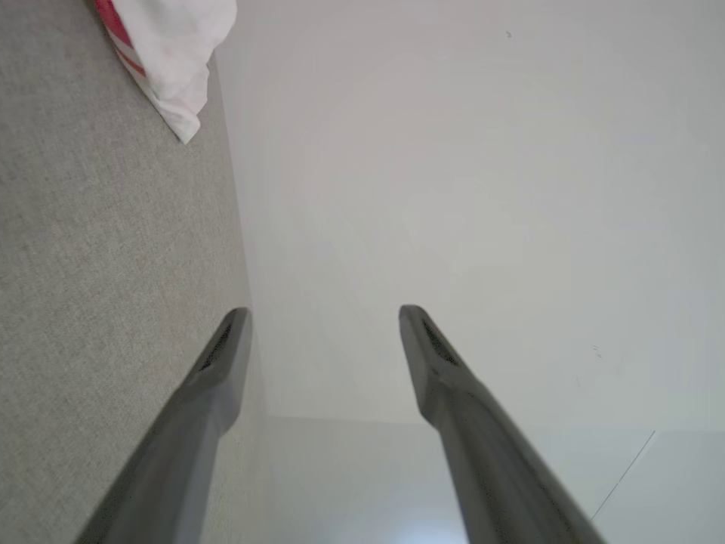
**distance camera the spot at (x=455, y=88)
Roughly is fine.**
Approximately 43cm

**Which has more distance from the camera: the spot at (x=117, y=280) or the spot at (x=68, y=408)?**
The spot at (x=117, y=280)

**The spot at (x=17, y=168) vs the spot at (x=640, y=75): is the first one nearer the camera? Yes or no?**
Yes

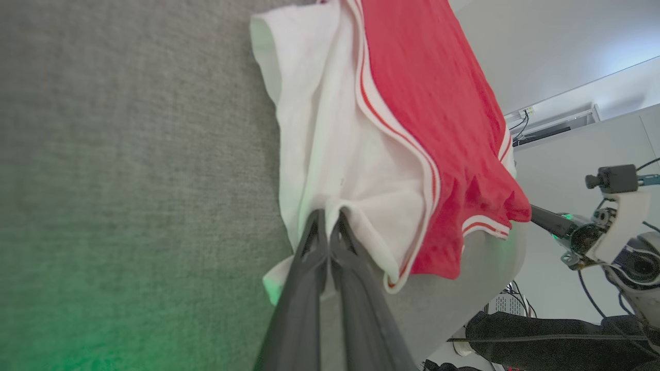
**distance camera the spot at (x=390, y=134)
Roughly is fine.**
Approximately 13cm

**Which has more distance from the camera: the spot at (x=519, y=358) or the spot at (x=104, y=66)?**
The spot at (x=519, y=358)

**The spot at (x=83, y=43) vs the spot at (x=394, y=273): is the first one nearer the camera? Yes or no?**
Yes

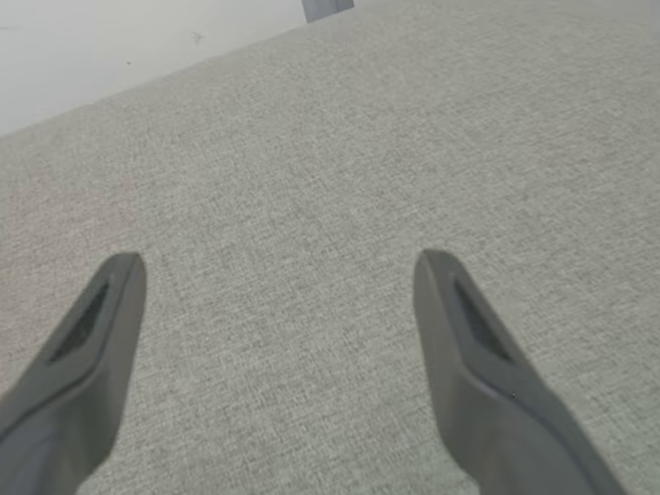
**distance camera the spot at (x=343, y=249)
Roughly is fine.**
Approximately 24cm

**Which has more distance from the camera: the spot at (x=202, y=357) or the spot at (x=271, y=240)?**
The spot at (x=271, y=240)

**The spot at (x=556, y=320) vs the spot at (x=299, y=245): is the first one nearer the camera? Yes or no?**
Yes

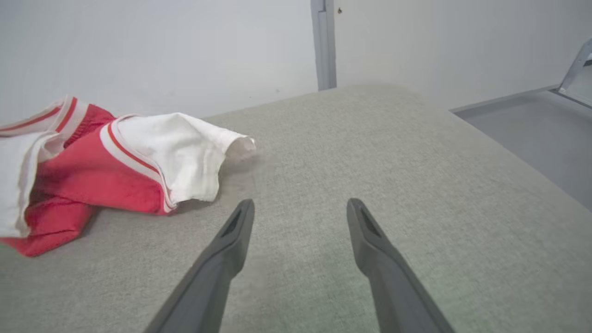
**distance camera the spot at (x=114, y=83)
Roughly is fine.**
Approximately 43cm

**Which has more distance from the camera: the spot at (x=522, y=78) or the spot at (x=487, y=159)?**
The spot at (x=522, y=78)

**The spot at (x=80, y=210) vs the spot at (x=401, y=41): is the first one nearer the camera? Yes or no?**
Yes

